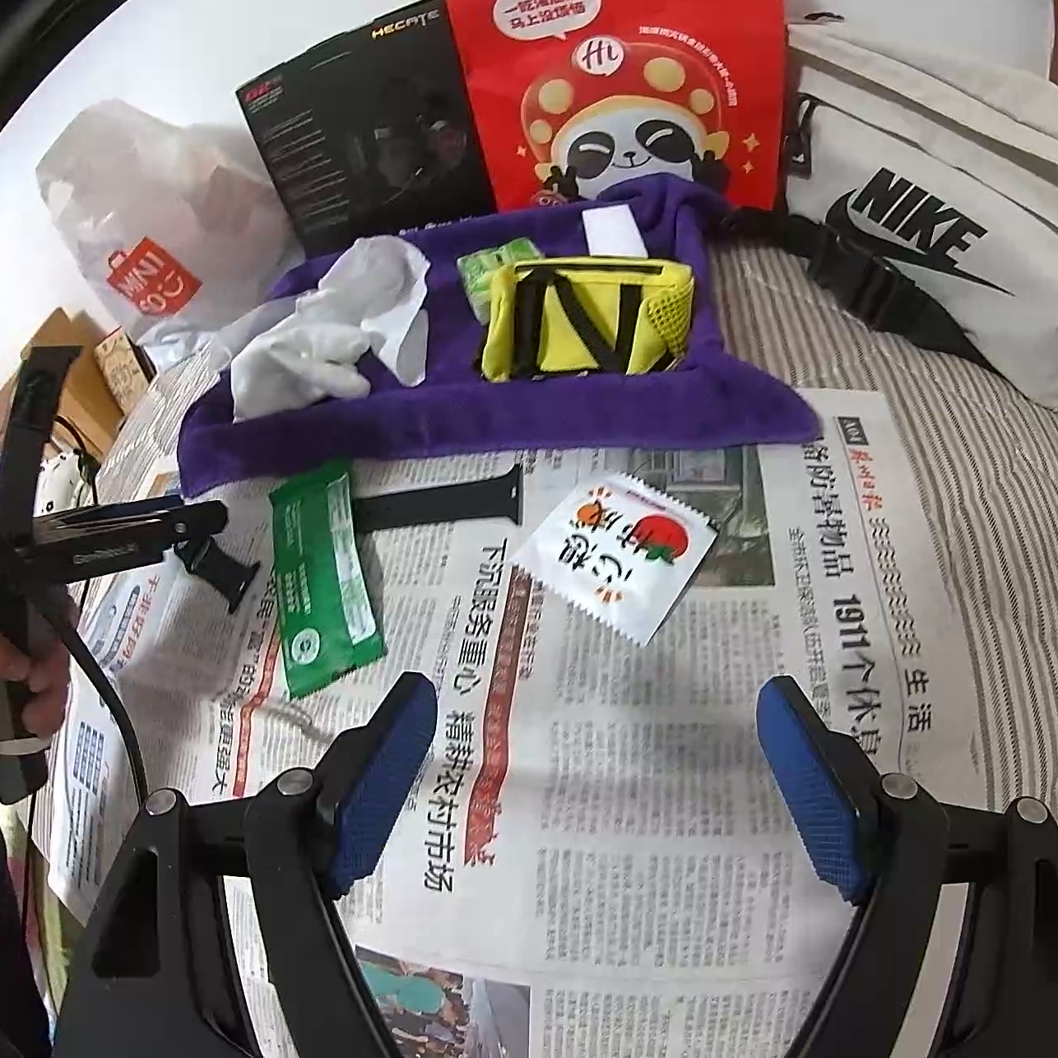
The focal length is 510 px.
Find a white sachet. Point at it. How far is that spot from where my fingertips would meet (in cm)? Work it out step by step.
Where the fingertips would meet: pixel (601, 686), depth ≈ 12.9 cm
White sachet: pixel (624, 555), depth ≈ 20.1 cm
Forward = object depth - fingertip depth = 20.1 - 12.9 = 7.2 cm
Right of the fingertips ≈ 1.0 cm
Down from the fingertips ≈ -3.3 cm
Straight-line distance = √(forward² + right² + down²) = √(7.2² + 1.0² + (-3.3)²) = 8.0 cm
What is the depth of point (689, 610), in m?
0.193
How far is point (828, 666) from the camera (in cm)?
17.2
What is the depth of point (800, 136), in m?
0.250
